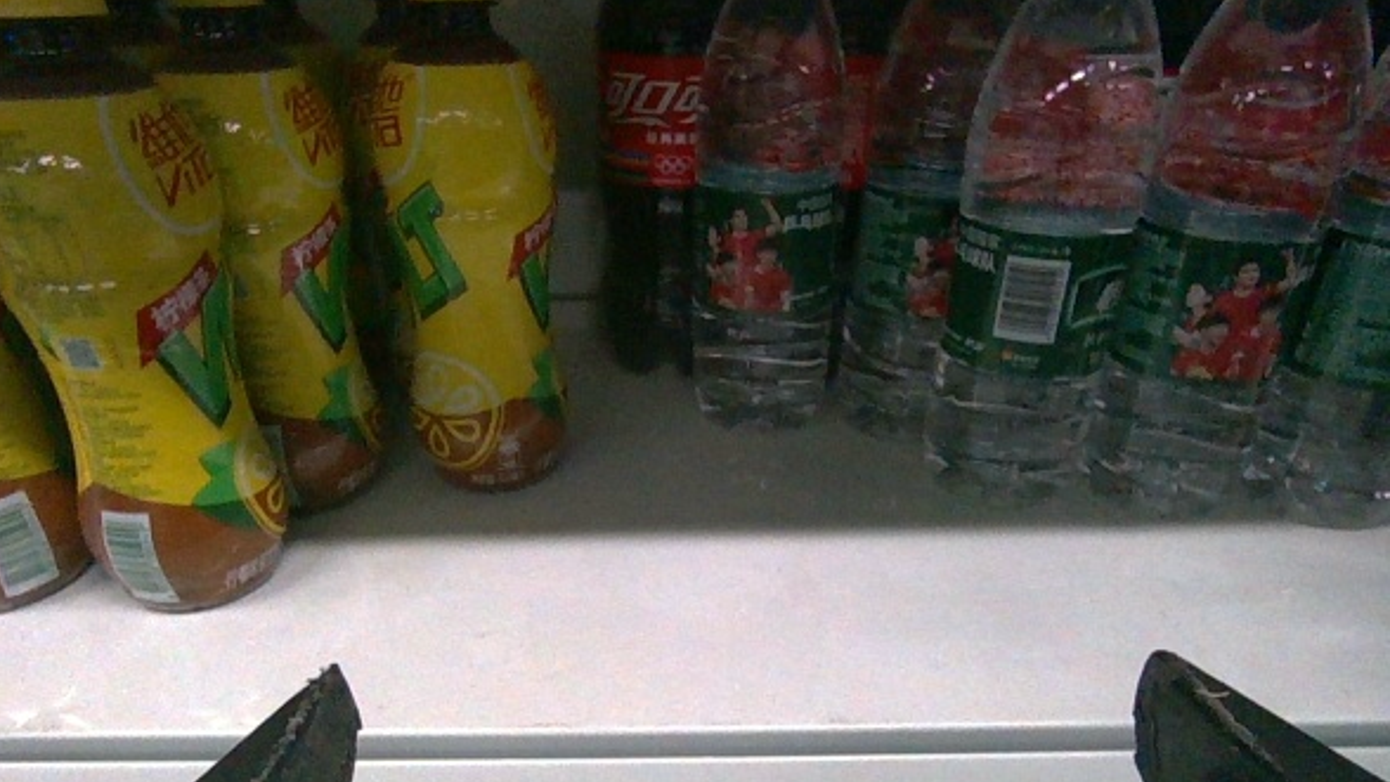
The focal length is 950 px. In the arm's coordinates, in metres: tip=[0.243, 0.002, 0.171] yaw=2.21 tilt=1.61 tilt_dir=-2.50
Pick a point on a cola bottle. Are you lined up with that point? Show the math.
Cola bottle: pixel (646, 150)
Where the gripper would land if lowered straight down: below the picture
Offset right in the picture ~ -0.008 m
Offset up in the picture ~ 0.398 m
Picture right, in the arm's axes = (cos(yaw), sin(yaw)) = (cos(2.21), sin(2.21)) = (-0.597, 0.803)
Picture up, in the arm's axes = (-sin(yaw), cos(yaw)) = (-0.803, -0.597)
Move = offset right * picture right + offset up * picture up = -0.008 * (-0.597, 0.803) + 0.398 * (-0.803, -0.597) = (-0.315, -0.244) m
Target = tip + move = (0.243, 0.002) + (-0.315, -0.244) = (-0.072, -0.242) m
Length of the move = sqrt((-0.315)**2 + (-0.244)**2) = 0.398 m
Lined up (within 0.02 m)? 0.398 >= 0.02, so no
